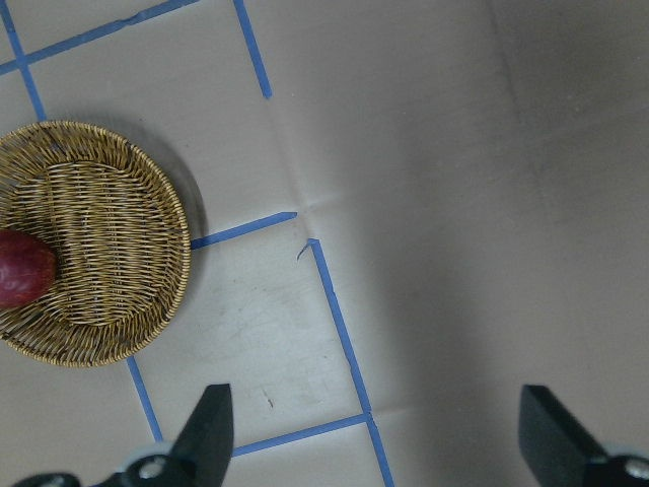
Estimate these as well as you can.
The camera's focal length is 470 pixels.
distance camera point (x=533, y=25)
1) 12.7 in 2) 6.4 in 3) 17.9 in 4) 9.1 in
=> 3
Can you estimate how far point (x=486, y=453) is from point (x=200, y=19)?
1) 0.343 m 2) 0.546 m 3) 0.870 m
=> 2
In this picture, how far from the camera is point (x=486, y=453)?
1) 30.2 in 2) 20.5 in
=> 2
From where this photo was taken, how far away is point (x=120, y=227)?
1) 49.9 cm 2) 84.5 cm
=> 1
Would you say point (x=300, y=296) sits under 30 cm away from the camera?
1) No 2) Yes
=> 1
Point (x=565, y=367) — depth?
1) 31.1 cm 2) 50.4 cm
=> 2
